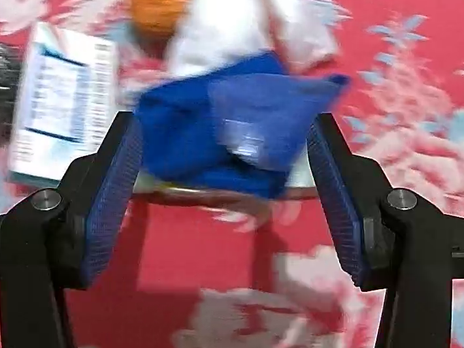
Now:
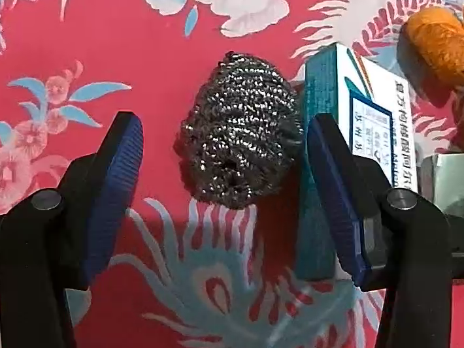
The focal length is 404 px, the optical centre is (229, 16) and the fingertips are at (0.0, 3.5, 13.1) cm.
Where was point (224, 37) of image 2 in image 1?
out of view
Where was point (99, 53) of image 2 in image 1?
out of view
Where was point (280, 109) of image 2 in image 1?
[0, 74]
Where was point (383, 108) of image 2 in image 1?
[76, 61]
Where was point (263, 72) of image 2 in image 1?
out of view
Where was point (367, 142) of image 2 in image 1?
[51, 83]
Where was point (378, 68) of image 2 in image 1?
[81, 35]
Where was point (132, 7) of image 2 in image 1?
out of view
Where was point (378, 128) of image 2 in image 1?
[66, 74]
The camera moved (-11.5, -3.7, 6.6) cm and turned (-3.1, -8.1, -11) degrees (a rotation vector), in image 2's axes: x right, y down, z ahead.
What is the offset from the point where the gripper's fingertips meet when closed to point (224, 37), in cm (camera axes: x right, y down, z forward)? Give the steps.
Same point in image 1: out of view, so can't triangulate
Depth by eye ≈ 19.5 cm
Right of the camera = (x - centre x) · depth / focal length = (224 - 229) · 19.5 / 404 = -0.2 cm
Down from the camera = (y - centre y) · depth / focal length = (37 - 16) · 19.5 / 404 = 1.0 cm
From the fingertips = (right, down, depth) - fingertips = (-0.2, 1.0, 19.5) - (0.0, 3.5, 13.1) = (-0.2, -2.5, 6.4) cm
Between the fingers? no
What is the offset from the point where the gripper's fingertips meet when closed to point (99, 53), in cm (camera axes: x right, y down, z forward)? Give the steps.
Same point in image 1: out of view, so can't triangulate
Depth by eye ≈ 18.2 cm
Right of the camera ≈ -6.1 cm
Down from the camera ≈ 1.7 cm
From the fingertips = (right, down, depth) - fingertips = (-6.1, 1.7, 18.2) - (0.0, 3.5, 13.1) = (-6.1, -1.8, 5.1) cm
Between the fingers? no
